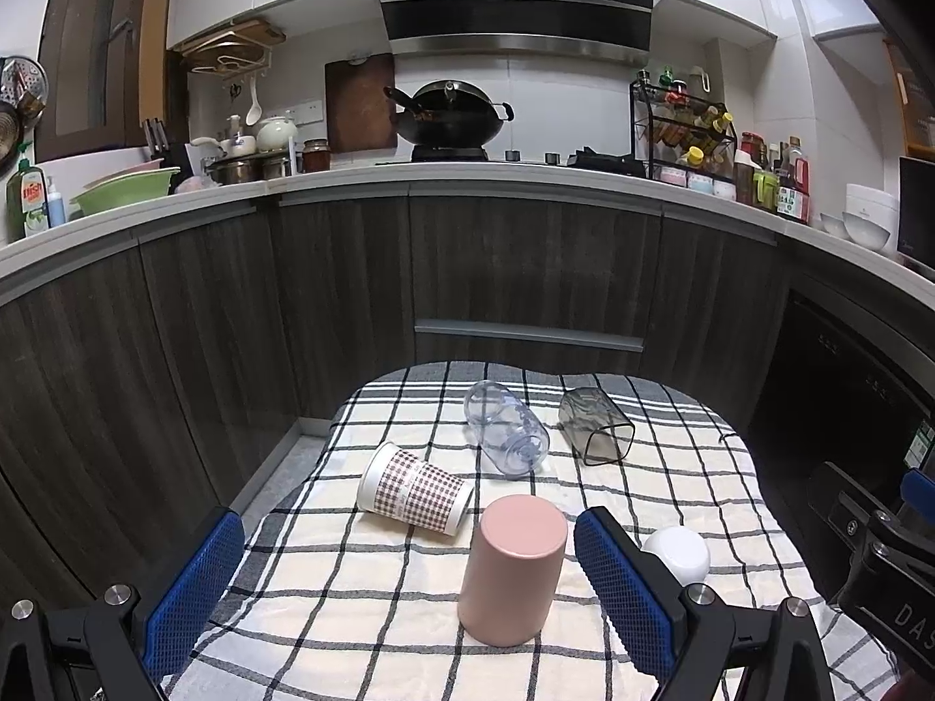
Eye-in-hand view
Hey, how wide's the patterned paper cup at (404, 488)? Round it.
about 6 cm

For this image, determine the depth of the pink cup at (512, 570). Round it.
about 22 cm

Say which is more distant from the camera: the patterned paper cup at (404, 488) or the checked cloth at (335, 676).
the patterned paper cup

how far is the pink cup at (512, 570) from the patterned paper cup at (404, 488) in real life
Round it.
about 14 cm

